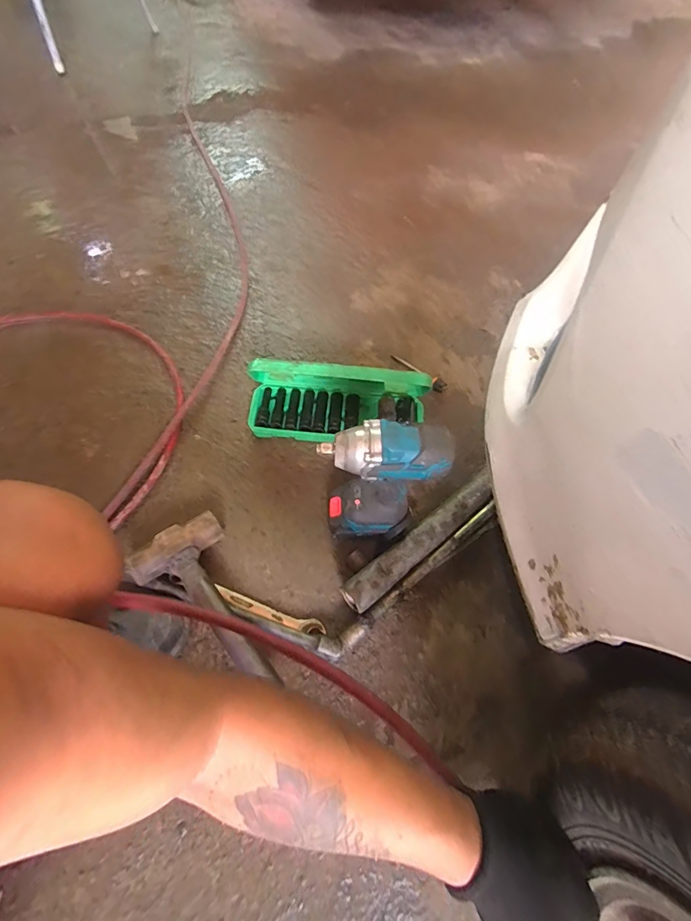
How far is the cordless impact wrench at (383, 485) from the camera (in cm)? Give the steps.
Opposite edges: (316, 451), (455, 451)
Physical size across the view ≈ 18.1 cm
Size in pixels = 455 - 316 = 139 px
Focal length ≈ 430 px
Distance from the camera = focal length × physical size / size in pixels = 430 × 18.1 / 139 = 56.0 cm
